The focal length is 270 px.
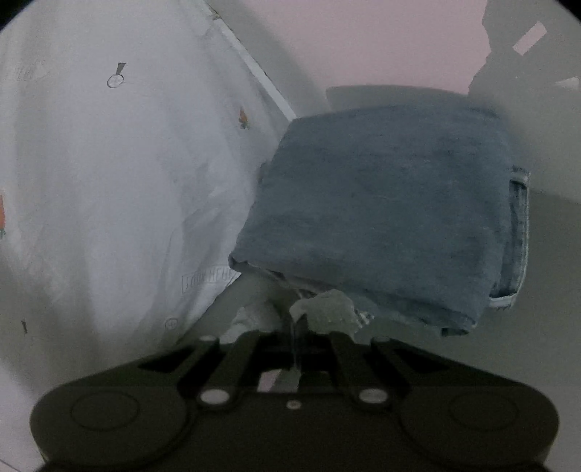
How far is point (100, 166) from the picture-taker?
0.333 meters

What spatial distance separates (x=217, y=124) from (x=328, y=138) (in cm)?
23.4

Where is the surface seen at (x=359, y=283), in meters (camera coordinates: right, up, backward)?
(0.055, -0.025, -0.220)

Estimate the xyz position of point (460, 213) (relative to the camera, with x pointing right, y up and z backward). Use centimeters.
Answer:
(13.6, 3.2, -18.9)

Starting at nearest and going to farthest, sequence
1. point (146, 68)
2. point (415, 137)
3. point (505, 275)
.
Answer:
point (505, 275)
point (415, 137)
point (146, 68)

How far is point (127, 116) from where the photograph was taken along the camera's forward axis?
1.105 ft

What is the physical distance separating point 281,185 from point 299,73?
267 mm

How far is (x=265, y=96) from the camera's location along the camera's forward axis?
0.490 meters

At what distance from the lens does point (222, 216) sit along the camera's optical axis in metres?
0.483

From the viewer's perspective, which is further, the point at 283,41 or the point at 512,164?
the point at 283,41

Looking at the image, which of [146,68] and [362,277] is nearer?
[362,277]

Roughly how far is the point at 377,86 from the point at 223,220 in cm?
34.9

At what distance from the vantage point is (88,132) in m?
0.305

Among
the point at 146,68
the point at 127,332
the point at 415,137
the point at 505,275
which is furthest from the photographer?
the point at 127,332

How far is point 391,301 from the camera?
20.4 centimetres

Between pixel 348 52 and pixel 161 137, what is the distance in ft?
1.064

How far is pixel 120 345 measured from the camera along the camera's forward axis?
42.6 centimetres

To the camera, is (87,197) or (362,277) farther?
(87,197)

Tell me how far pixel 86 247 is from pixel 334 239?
1.273 feet

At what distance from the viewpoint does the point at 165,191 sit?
409 mm

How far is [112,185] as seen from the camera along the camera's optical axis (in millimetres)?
353

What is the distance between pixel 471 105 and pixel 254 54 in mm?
427

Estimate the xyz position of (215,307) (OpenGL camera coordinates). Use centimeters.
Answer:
(-14.8, -10.6, -50.1)
